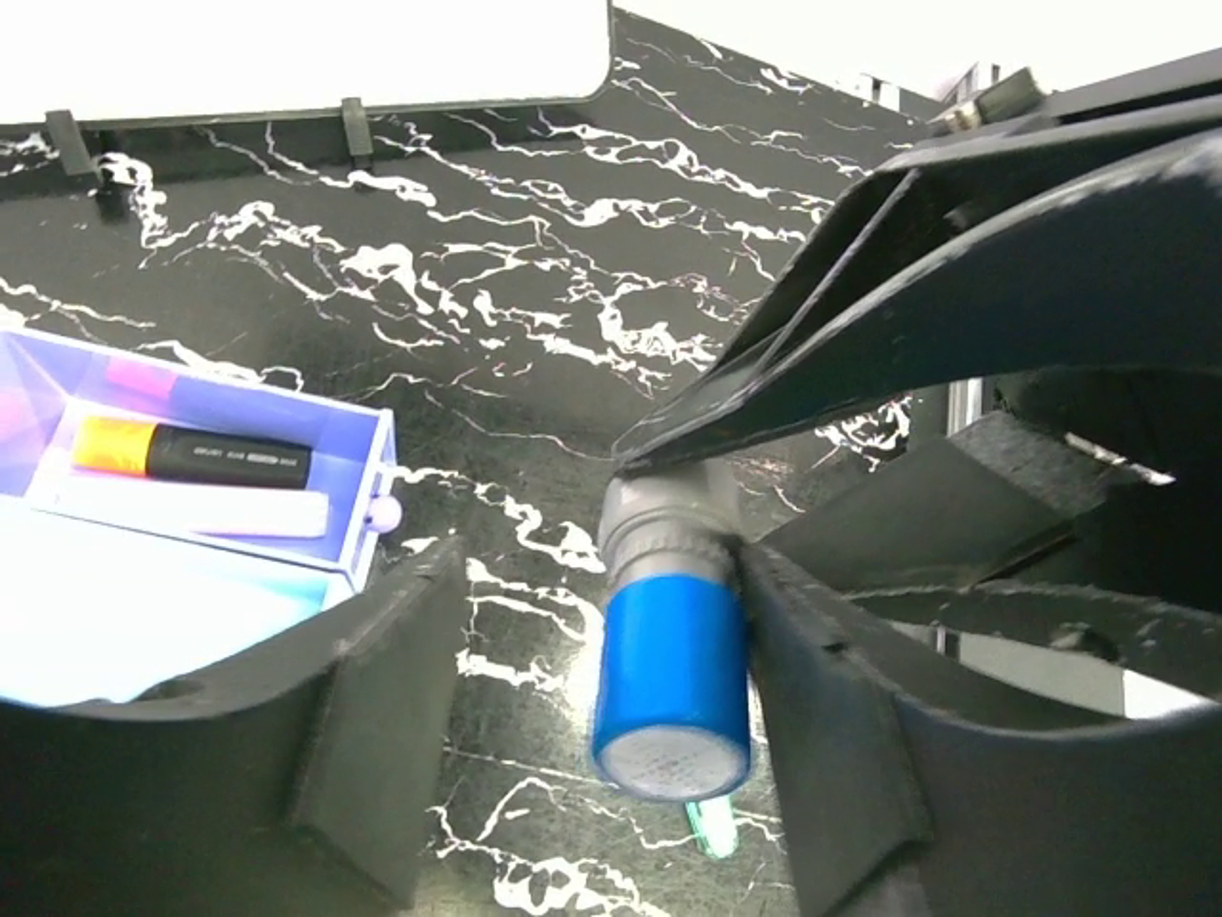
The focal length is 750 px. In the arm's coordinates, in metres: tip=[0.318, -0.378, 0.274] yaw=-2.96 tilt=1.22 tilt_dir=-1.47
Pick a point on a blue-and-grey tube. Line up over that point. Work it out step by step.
Blue-and-grey tube: at (669, 669)
Spot straight below the gripper: (604, 562)
Gap right in the image ≈ 0.005 m
Gap up in the image ≈ -0.022 m
Image right, in the arm's axes = (cos(yaw), sin(yaw)) = (cos(-2.96), sin(-2.96)) = (-0.984, -0.181)
Image up, in the arm's axes = (-sin(yaw), cos(yaw)) = (0.181, -0.984)
Move = gap right × image right + gap up × image up = 0.005 × (-0.984, -0.181) + (-0.022) × (0.181, -0.984) = (-0.009, 0.021) m
Target = tip + move = (0.318, -0.378) + (-0.009, 0.021) = (0.309, -0.357) m
Length of the move = √((-0.009)² + 0.021²) = 0.023 m
Lined up to begin with (within 0.02 m)? 0.023 ≥ 0.02, so no
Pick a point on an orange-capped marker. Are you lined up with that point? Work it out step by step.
Orange-capped marker: at (191, 453)
Spot straight below the gripper: (604, 562)
Gap right in the image ≈ -0.157 m
Gap up in the image ≈ 0.095 m
Image right, in the arm's axes = (cos(yaw), sin(yaw)) = (cos(-2.96), sin(-2.96)) = (-0.984, -0.181)
Image up, in the arm's axes = (-sin(yaw), cos(yaw)) = (0.181, -0.984)
Move = gap right × image right + gap up × image up = -0.157 × (-0.984, -0.181) + 0.095 × (0.181, -0.984) = (0.172, -0.065) m
Target = tip + move = (0.318, -0.378) + (0.172, -0.065) = (0.490, -0.443) m
Length of the move = √(0.172² + (-0.065)²) = 0.184 m
Lined up (within 0.02 m)? 0.184 ≥ 0.02, so no
